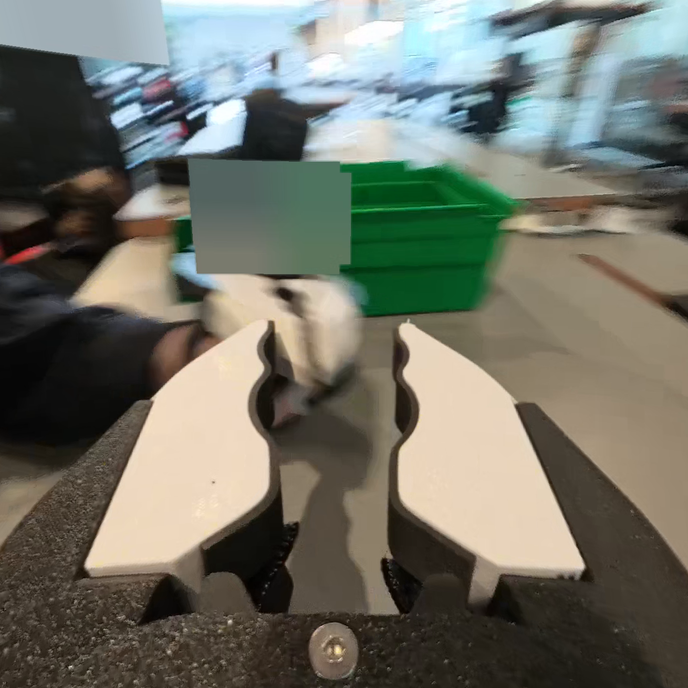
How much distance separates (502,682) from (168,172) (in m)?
0.823

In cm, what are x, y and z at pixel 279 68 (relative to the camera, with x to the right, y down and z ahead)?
(-68.5, -287.8, 454.3)

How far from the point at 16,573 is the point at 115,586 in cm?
1.5

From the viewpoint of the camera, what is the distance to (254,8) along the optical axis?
181.16 inches

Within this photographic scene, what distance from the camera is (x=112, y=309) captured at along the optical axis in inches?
11.84

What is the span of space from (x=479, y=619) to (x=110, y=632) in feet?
0.151

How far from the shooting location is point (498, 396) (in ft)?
0.309

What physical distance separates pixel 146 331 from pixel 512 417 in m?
0.240

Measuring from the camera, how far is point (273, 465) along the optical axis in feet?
0.248

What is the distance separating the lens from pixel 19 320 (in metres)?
0.274

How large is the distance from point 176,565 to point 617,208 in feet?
2.513

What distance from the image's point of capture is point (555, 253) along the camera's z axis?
0.564 meters

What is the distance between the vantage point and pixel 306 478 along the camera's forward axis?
0.247 metres

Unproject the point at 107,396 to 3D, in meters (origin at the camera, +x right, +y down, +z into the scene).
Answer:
(-0.143, 0.032, 0.251)

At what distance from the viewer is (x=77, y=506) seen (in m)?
0.067

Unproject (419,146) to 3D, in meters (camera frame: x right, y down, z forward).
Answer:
(0.205, -0.537, 1.184)

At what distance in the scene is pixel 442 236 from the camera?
1.179ft

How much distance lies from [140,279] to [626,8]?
130.47 inches
